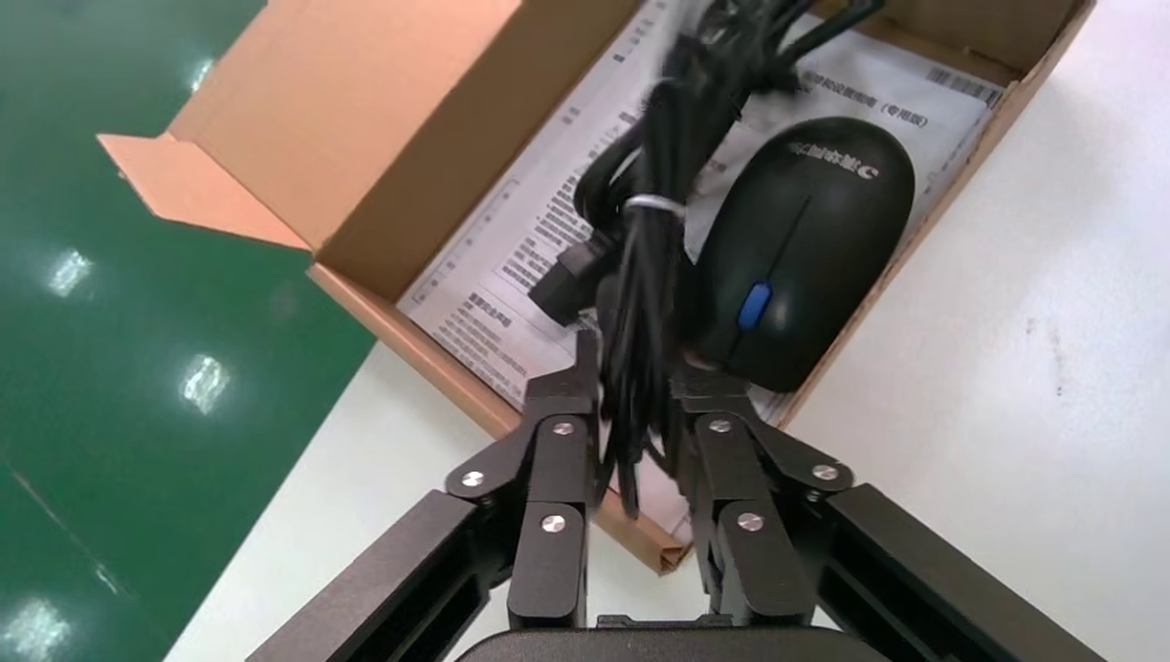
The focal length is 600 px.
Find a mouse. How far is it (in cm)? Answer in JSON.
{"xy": [807, 261], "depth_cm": 19.9}
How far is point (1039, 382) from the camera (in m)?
0.20
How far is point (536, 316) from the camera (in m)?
0.26
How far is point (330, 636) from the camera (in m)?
0.08
